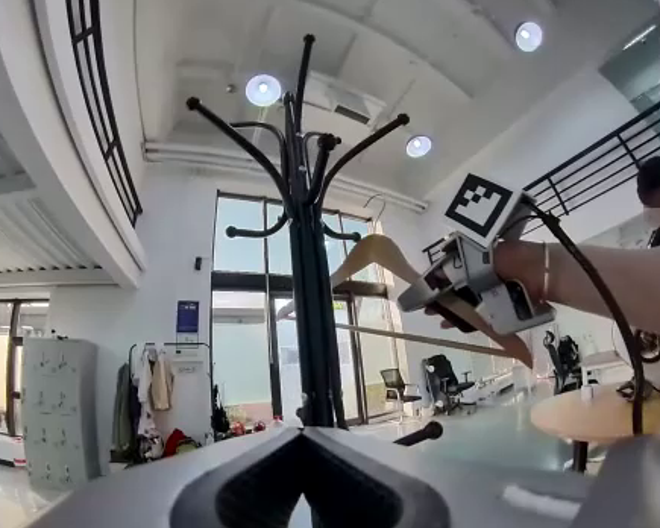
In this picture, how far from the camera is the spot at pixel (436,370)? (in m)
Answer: 3.84
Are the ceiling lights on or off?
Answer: on
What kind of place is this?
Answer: a bright, high-ceilinged office or workspace
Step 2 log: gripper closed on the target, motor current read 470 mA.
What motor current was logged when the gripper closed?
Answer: 470 mA
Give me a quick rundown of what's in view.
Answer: A black coat stand with curved arms is in the foreground, and someone's arm with a gripper device carrying a black-and-white marker is holding a wooden hanger beside it. Behind are tall windows, office chairs, a round wooden tabletop on the right, and lockers and hanging clothes on the left. Round lights are on in the high ceiling.
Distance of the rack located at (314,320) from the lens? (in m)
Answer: 0.28
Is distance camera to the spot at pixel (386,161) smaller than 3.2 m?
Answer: nope
